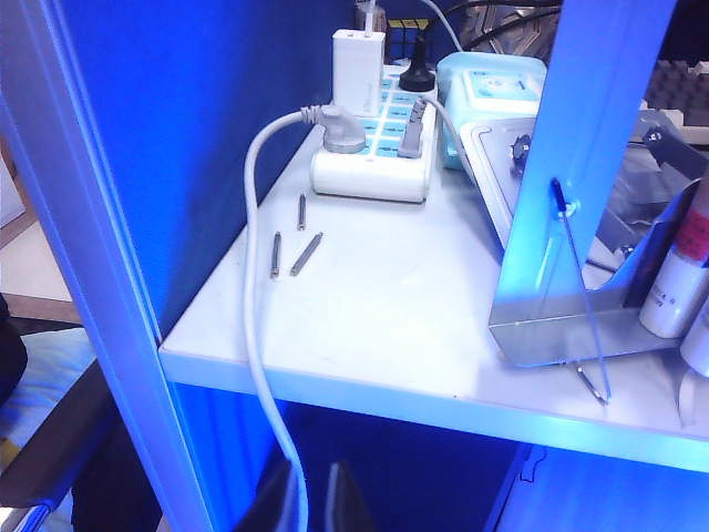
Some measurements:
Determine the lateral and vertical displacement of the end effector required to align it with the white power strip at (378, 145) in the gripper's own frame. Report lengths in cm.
1.8 cm right; 3.6 cm down.
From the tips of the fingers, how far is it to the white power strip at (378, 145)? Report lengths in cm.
Approximately 35.8 cm.
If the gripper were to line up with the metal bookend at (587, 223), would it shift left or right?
Right.
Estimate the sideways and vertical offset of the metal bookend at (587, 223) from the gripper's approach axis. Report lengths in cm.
11.7 cm right; 2.2 cm down.
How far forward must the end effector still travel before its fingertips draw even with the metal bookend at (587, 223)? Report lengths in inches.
Approximately 6.4 in.
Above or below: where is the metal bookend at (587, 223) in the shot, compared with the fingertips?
Above.
